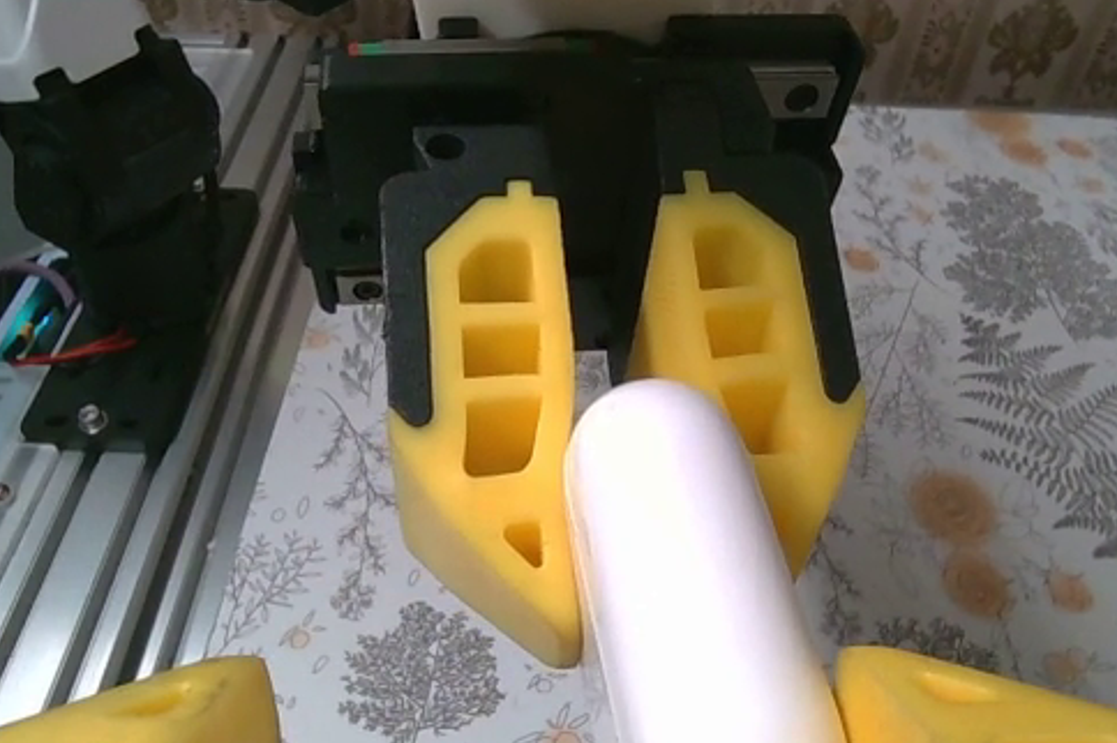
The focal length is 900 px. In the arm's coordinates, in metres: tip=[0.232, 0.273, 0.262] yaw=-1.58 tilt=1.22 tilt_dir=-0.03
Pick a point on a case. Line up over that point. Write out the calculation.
Case: pixel (700, 631)
Where the gripper would land: below the picture
Error right in the picture: about 0.014 m
Error up in the picture: about 0.003 m
Picture right, in the arm's axes = (cos(yaw), sin(yaw)) = (cos(-1.58), sin(-1.58)) = (-0.009, -1.000)
Picture up, in the arm's axes = (-sin(yaw), cos(yaw)) = (1.000, -0.009)
Move = error right * picture right + error up * picture up = 0.014 * (-0.009, -1.000) + 0.003 * (1.000, -0.009) = (0.003, -0.014) m
New position = tip + move = (0.232, 0.273) + (0.003, -0.014) = (0.235, 0.259) m
Length of the move = sqrt(0.003^2 + (-0.014)^2) = 0.014 m
Already lined up (within 0.02 m)? 0.014 < 0.02, so yes
